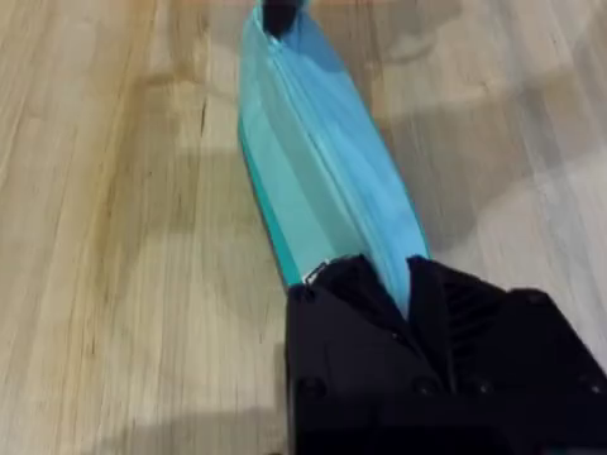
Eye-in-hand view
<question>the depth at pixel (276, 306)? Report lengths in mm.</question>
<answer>277</answer>
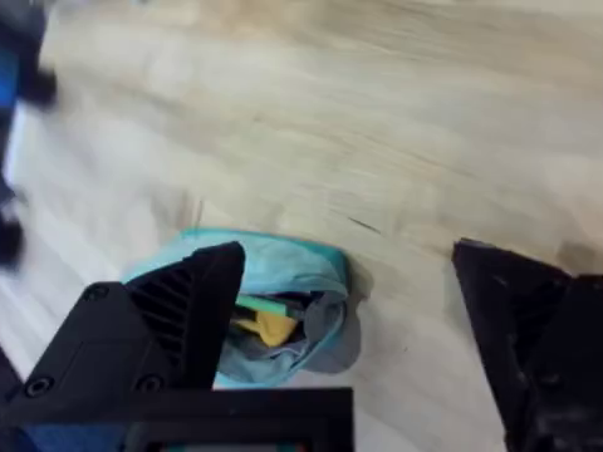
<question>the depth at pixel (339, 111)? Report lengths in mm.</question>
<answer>400</answer>
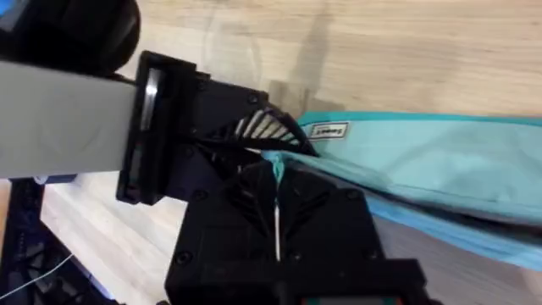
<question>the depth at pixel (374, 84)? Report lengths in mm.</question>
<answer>283</answer>
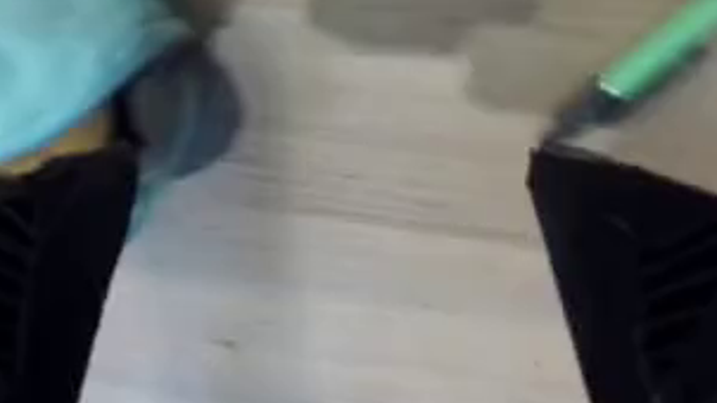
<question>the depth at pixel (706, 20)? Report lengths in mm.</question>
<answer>281</answer>
